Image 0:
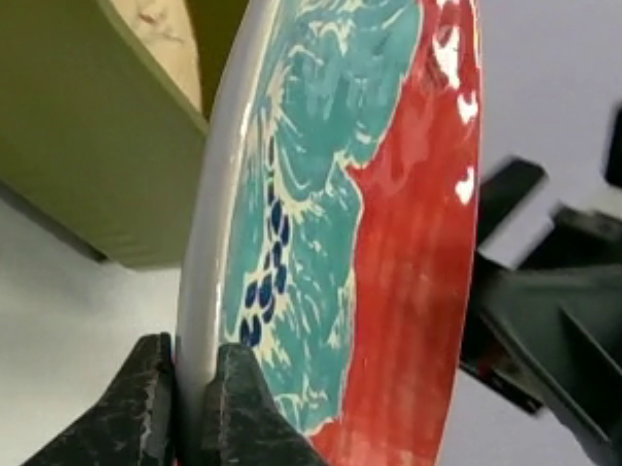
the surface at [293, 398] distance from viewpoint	21.9 cm.
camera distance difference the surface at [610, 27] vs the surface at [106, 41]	60.6 cm.
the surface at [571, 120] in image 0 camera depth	93.3 cm.
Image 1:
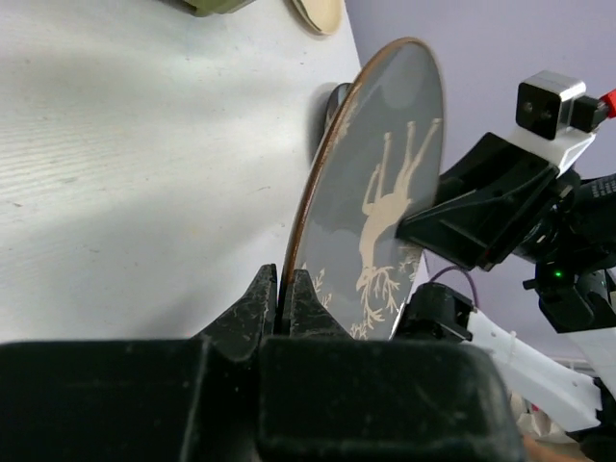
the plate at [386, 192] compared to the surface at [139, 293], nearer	The plate at [386, 192].
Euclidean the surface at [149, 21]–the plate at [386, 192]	26.7 cm.
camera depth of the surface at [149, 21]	33.1 cm.
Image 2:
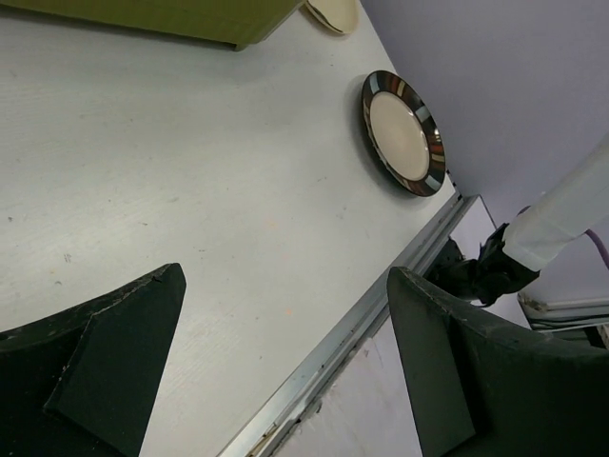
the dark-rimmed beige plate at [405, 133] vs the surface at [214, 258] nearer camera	The surface at [214, 258].
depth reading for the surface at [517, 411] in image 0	89.7 cm.
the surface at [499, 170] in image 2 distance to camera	74.0 cm.
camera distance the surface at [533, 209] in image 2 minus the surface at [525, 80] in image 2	-19.0 cm.
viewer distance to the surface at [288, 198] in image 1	46.5 cm.
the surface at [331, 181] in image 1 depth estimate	17.6 cm.
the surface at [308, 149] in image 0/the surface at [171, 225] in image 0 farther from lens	The surface at [171, 225] in image 0.
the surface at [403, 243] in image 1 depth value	27.9 cm.
